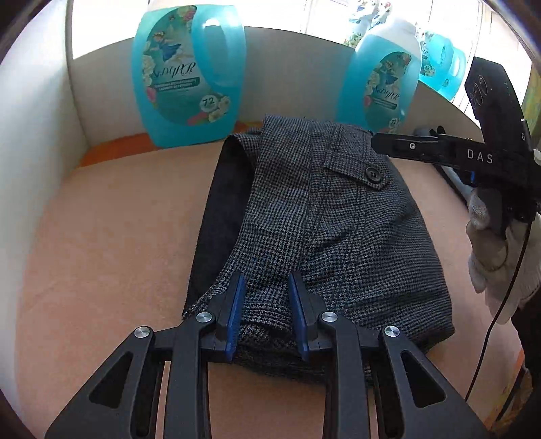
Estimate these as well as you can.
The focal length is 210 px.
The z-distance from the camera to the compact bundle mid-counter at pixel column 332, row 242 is 139 mm.
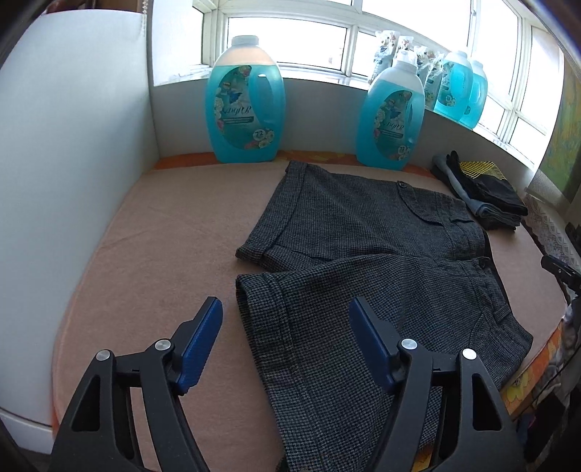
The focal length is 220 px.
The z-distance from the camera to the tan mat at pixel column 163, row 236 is 279 mm.
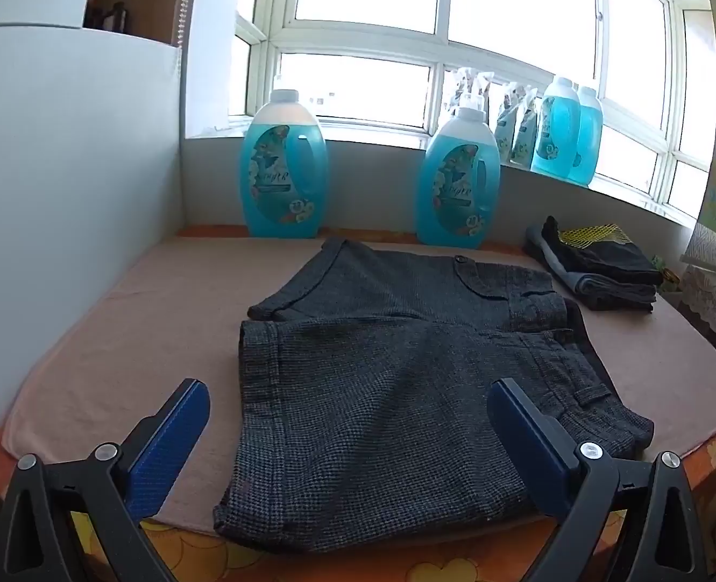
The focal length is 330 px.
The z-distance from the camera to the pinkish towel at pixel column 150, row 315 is 348 mm.
